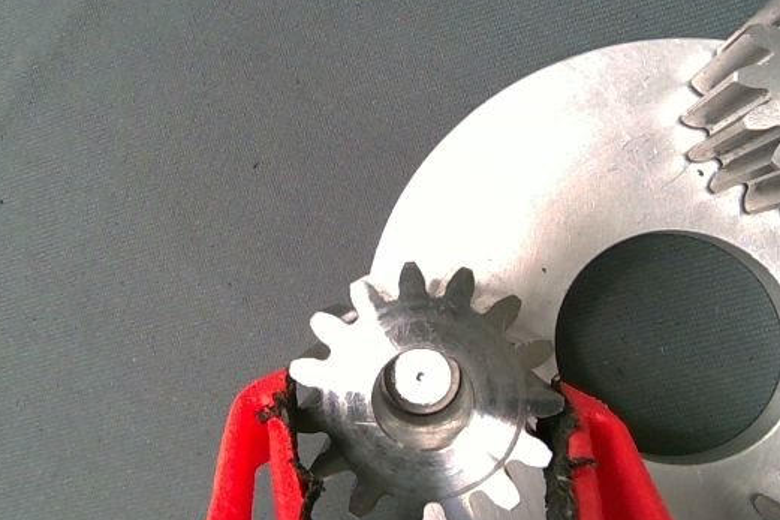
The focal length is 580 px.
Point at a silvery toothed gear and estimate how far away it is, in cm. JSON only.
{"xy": [425, 403], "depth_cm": 8.8}
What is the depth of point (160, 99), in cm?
15.2
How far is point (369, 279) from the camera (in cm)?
9.5
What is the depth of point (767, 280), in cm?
12.4
